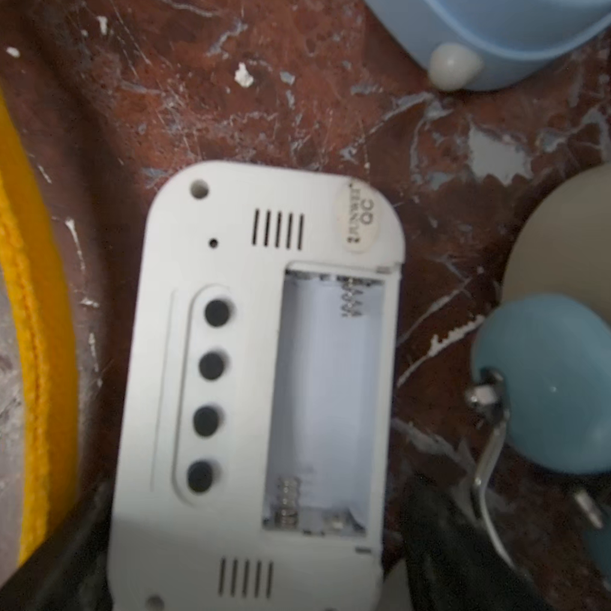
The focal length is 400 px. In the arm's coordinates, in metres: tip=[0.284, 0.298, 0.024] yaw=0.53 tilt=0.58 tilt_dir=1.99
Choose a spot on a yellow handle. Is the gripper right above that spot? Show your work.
Yellow handle: at (26, 248)
Spot straight below the gripper: (264, 489)
Gap right in the picture ≈ -0.050 m
Gap up in the picture ≈ 0.050 m
Picture right, in the arm's axes = (cos(yaw), sin(yaw)) = (cos(0.53), sin(0.53)) = (0.863, 0.506)
Picture up, in the arm's axes = (-sin(yaw), cos(yaw)) = (-0.506, 0.863)
Move = gap right · picture right + gap up · picture up = -0.050 · (0.863, 0.506) + 0.050 · (-0.506, 0.863) = (-0.068, 0.018) m
New position = tip + move = (0.284, 0.298) + (-0.068, 0.018) = (0.216, 0.316) m
Length of the move = √((-0.068)² + 0.018²) = 0.070 m
Lined up (within 0.02 m)? 0.070 ≥ 0.02, so no
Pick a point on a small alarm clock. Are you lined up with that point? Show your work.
Small alarm clock: at (260, 363)
Spot straight below the gripper: (264, 489)
Gap right in the picture ≈ -0.003 m
Gap up in the picture ≈ 0.029 m
Picture right, in the arm's axes = (cos(yaw), sin(yaw)) = (cos(0.53), sin(0.53)) = (0.863, 0.506)
Picture up, in the arm's axes = (-sin(yaw), cos(yaw)) = (-0.506, 0.863)
Move = gap right · picture right + gap up · picture up = -0.003 · (0.863, 0.506) + 0.029 · (-0.506, 0.863) = (-0.017, 0.024) m
New position = tip + move = (0.284, 0.298) + (-0.017, 0.024) = (0.267, 0.322) m
Length of the move = √((-0.017)² + 0.024²) = 0.029 m
Lined up (within 0.02 m)? 0.029 ≥ 0.02, so no
